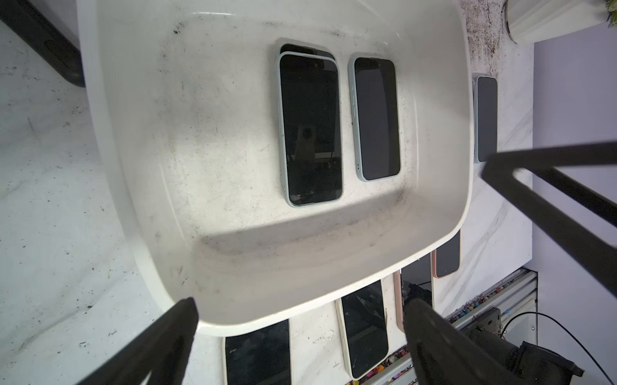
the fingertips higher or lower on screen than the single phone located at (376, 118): Lower
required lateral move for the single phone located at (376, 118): Right
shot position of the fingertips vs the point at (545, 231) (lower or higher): Lower
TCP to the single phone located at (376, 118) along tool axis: 9 inches
